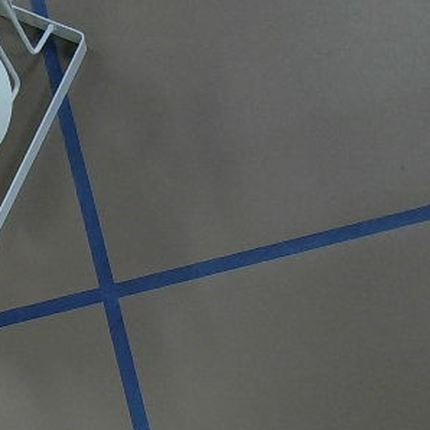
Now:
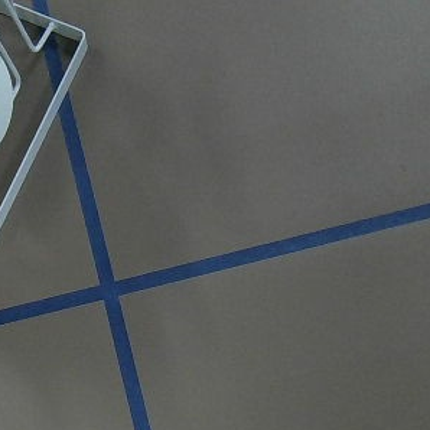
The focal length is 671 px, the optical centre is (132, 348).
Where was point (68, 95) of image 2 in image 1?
[67, 97]
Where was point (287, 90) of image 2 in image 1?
[287, 91]
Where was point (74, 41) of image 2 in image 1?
[73, 43]
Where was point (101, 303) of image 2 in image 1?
[101, 305]
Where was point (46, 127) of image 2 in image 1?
[46, 129]
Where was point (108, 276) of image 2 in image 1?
[108, 278]
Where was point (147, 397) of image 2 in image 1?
[147, 399]
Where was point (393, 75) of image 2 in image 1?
[392, 77]
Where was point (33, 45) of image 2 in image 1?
[32, 47]
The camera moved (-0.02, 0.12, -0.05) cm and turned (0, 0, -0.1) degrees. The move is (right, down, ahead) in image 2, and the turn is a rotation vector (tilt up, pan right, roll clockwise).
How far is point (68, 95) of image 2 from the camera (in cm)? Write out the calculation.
Same point in image 1: (67, 97)
Lens distortion: small
Without the rotation = (67, 97) rotated by (0, 0, 0.1) degrees = (67, 97)
Shift in y = 97 - 95 = 2 px, too small to triangulate
Depth by eye ≈ 45.4 cm
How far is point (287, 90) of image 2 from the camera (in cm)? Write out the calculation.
Same point in image 1: (287, 91)
Lens distortion: small
Without the rotation = (287, 91) rotated by (0, 0, 0.1) degrees = (287, 91)
Shift in y = 91 - 90 = 1 px, too small to triangulate
Depth by eye ≈ 44.7 cm
